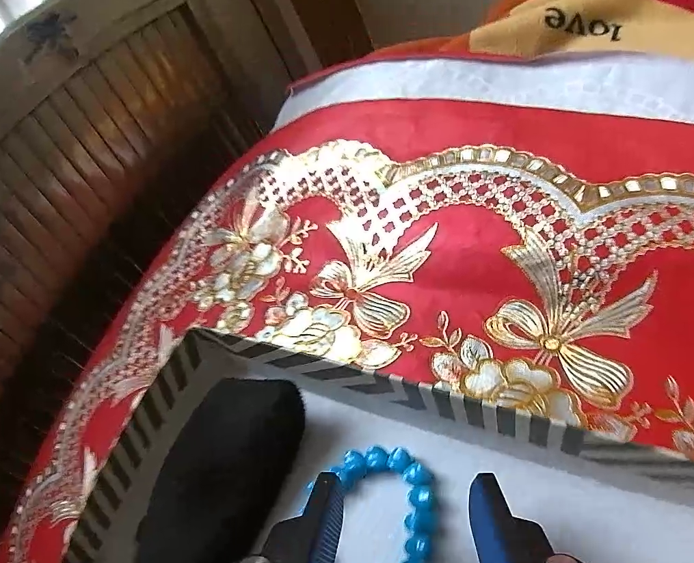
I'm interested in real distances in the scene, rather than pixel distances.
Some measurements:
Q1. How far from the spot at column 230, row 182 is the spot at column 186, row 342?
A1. 193 mm.

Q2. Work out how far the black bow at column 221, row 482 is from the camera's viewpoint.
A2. 142 mm.

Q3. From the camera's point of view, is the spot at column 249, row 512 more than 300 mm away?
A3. No.

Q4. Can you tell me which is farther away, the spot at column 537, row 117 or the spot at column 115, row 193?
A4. The spot at column 115, row 193.

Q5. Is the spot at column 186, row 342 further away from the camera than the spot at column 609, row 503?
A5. Yes.

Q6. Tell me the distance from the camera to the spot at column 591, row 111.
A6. 189 mm.

